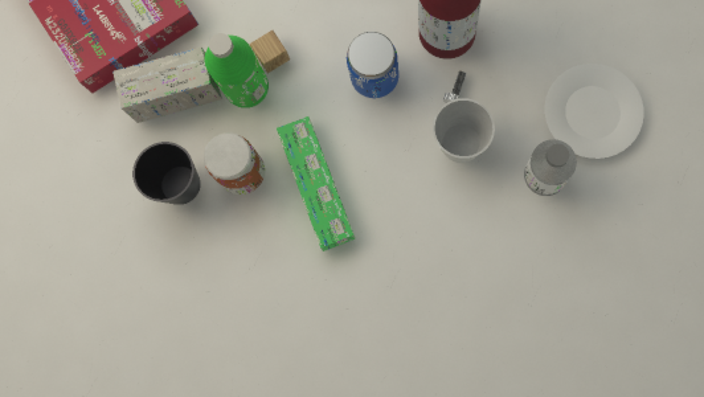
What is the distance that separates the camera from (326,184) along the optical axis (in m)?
1.326

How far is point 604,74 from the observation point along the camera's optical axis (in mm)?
1350

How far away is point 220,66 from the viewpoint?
1.247m

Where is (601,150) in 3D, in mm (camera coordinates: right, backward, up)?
(366, -1329, 71)

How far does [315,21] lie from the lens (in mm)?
1411

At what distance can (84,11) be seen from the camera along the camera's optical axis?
4.540ft

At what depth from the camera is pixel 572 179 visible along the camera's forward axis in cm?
133.7

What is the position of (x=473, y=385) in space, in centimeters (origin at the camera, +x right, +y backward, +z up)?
(17.0, -129.5, -26.1)

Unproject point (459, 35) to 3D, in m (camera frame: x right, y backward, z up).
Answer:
(0.153, -1.291, 0.232)

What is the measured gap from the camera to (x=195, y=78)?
4.347ft

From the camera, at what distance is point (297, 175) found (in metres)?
1.332

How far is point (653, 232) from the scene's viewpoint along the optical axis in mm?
1314
